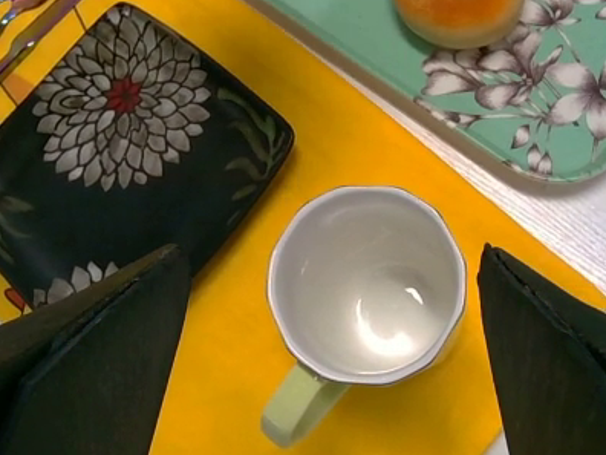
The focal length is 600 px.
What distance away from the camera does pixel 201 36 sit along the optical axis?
1.432 ft

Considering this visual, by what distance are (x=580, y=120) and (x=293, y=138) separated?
6.94 inches

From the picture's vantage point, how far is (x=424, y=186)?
1.174 ft

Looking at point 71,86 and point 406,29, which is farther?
point 71,86

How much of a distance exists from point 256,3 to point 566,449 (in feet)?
1.340

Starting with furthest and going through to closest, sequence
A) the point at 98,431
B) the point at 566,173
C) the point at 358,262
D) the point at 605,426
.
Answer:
1. the point at 566,173
2. the point at 358,262
3. the point at 98,431
4. the point at 605,426

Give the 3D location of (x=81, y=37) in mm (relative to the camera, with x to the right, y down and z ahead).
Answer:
(-159, -137, 440)

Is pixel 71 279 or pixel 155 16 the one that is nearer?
pixel 71 279

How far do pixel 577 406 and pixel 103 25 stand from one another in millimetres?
432

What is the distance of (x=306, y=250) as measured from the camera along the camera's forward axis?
27.2 cm

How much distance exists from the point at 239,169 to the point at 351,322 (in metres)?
0.125

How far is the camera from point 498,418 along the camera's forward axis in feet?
1.038

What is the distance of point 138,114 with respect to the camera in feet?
1.406

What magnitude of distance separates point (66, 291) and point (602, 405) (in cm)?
37.7

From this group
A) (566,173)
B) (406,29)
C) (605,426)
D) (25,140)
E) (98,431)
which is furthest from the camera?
(25,140)

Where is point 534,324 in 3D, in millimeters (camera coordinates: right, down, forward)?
(42, 17, 105)

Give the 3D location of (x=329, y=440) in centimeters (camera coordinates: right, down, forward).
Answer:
(1.6, 11.8, 34.0)

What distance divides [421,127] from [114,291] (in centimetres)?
29.8

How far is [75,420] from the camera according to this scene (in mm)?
91

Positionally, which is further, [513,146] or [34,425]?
[513,146]

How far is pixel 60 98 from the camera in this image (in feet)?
1.458

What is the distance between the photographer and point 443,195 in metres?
0.353

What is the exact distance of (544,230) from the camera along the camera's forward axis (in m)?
0.339
